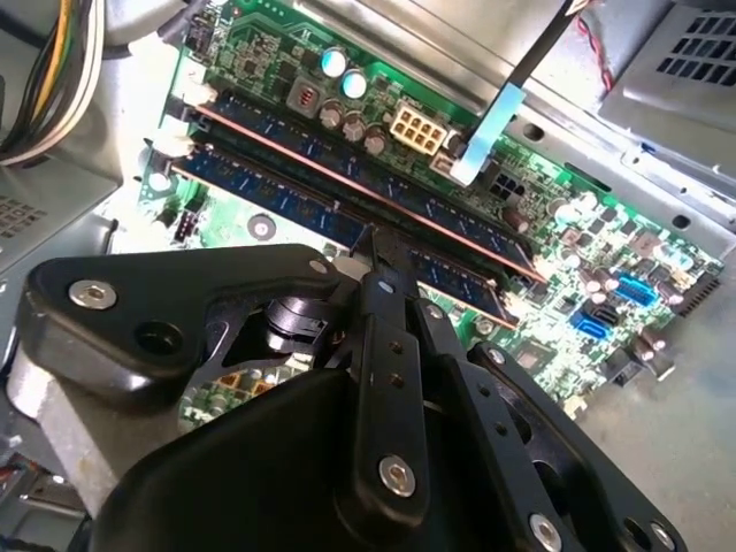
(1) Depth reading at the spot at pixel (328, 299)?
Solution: 11.0 centimeters.
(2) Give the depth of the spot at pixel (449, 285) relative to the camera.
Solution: 17.3 centimeters.
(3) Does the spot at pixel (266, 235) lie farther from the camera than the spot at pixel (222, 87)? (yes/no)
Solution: Yes.
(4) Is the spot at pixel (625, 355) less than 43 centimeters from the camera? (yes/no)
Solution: Yes.
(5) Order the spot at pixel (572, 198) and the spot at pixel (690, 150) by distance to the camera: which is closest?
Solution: The spot at pixel (690, 150).
